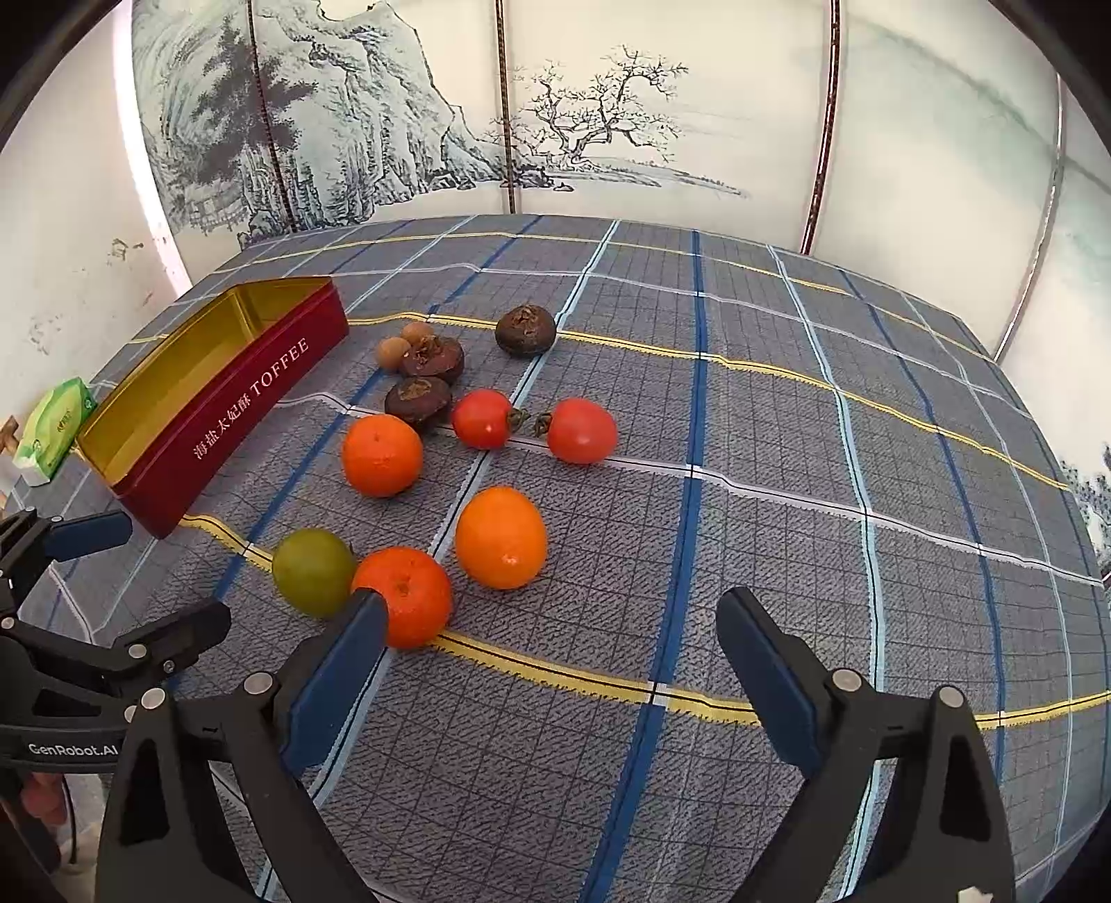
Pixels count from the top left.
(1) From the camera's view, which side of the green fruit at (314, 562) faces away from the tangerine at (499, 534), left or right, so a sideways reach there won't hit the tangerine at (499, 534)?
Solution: left
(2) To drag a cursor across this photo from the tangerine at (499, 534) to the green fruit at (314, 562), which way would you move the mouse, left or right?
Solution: left
